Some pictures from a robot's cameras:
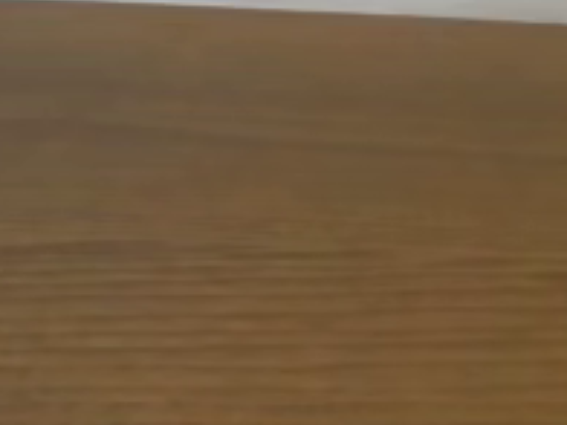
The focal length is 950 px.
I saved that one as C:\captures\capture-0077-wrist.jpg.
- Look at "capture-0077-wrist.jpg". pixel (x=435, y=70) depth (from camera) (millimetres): 579
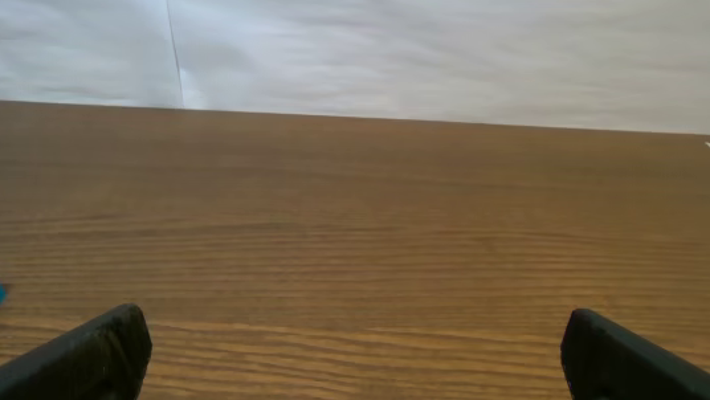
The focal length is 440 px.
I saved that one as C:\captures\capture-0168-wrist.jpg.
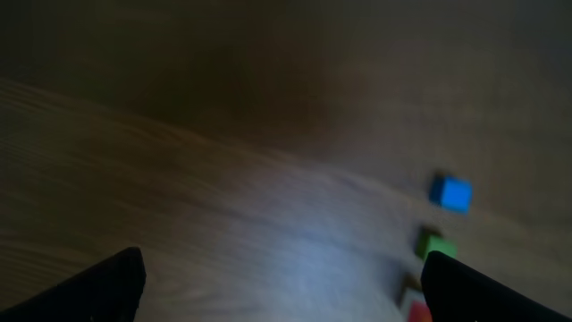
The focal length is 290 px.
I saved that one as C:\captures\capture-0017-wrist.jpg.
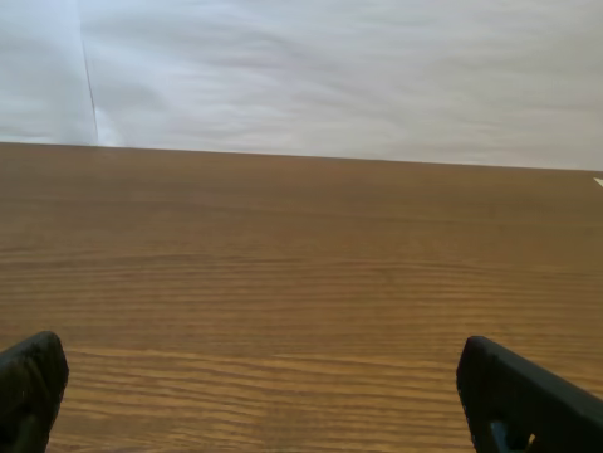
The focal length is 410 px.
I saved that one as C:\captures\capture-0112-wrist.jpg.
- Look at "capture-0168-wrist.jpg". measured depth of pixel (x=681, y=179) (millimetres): 542
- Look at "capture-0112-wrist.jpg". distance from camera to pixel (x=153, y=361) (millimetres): 294
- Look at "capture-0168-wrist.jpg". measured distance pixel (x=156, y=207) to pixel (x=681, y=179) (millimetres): 617
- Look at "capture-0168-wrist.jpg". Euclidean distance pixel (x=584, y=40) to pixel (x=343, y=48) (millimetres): 326
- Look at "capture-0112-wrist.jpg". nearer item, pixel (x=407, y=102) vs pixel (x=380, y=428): pixel (x=380, y=428)
